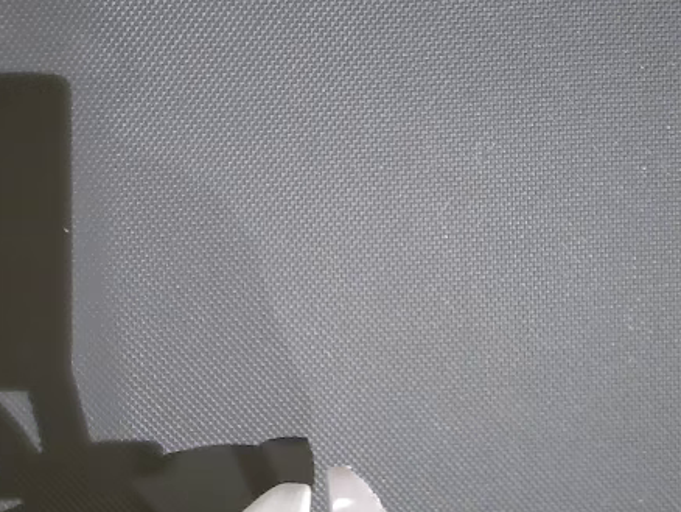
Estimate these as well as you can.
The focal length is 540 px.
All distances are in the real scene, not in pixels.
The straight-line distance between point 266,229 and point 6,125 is 6cm.
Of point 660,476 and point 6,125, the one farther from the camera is point 660,476.
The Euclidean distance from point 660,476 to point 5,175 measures 16cm.
